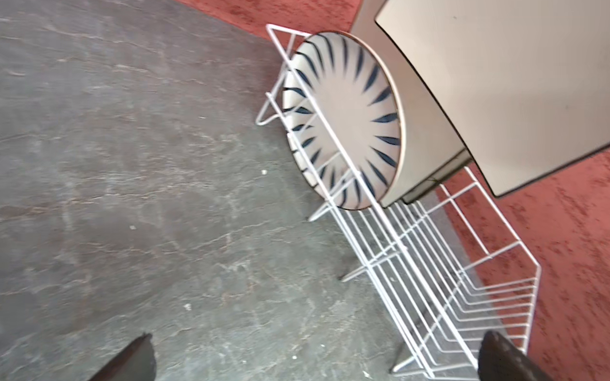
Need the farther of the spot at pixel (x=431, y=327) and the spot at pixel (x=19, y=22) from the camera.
the spot at pixel (x=431, y=327)

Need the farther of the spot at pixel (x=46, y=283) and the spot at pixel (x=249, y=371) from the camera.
the spot at pixel (x=249, y=371)

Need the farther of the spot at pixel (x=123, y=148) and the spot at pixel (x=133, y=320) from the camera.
the spot at pixel (x=123, y=148)

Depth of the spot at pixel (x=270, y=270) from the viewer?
about 35.9 cm

